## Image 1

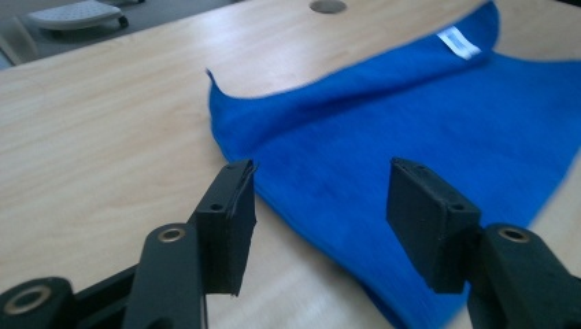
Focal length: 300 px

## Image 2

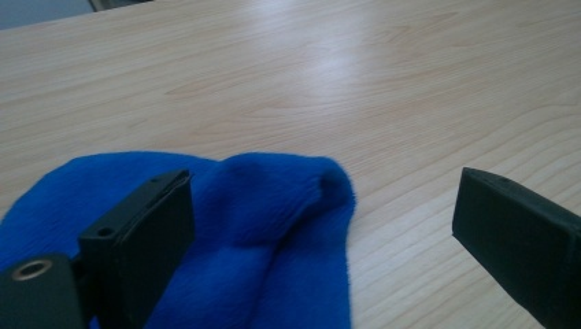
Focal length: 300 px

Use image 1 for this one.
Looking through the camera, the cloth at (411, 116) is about 10 inches away.
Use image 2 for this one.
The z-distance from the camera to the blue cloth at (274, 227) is 6 inches.
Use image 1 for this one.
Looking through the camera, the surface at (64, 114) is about 10 inches away.
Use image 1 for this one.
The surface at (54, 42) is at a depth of 59 inches.
